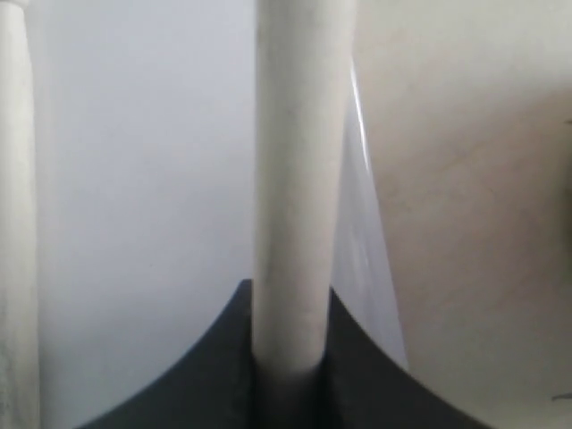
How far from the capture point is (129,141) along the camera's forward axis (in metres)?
0.155

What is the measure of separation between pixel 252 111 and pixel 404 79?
0.193 ft

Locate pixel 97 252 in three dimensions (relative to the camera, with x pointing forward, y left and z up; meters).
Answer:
(0.153, 0.064, -0.020)

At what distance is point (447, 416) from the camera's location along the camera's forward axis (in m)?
0.062

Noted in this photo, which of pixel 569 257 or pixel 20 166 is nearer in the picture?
pixel 20 166

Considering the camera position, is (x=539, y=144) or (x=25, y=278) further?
(x=539, y=144)

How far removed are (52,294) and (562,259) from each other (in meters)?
0.187

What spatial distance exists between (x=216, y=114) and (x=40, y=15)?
6.8cm

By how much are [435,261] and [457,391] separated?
49mm

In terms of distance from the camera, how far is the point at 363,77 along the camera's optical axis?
16.5 cm

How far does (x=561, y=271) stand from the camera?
6.72 inches

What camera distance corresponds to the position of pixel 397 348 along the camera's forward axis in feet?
0.531

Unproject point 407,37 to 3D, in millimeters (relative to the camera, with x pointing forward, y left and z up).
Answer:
(167, -47, 59)

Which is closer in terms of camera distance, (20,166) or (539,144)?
(20,166)

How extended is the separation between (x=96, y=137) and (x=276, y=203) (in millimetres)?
115

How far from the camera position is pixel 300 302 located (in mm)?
68

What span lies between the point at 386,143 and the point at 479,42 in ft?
0.176

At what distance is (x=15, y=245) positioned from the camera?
15.0 centimetres

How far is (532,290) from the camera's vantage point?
6.66 inches

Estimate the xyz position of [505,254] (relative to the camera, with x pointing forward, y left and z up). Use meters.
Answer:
(0.168, -0.084, -0.023)

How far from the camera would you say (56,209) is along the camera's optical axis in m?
0.152
